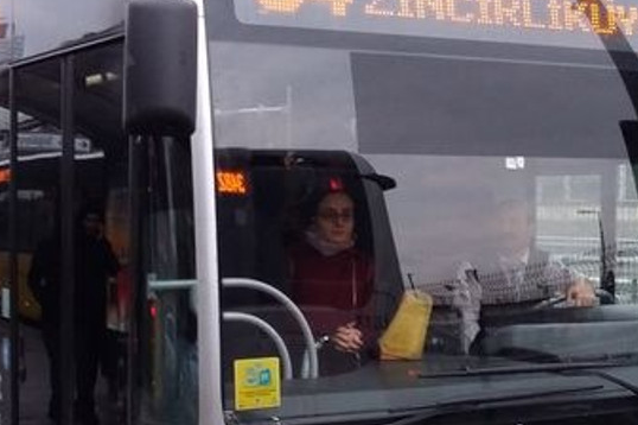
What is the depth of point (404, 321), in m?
4.672
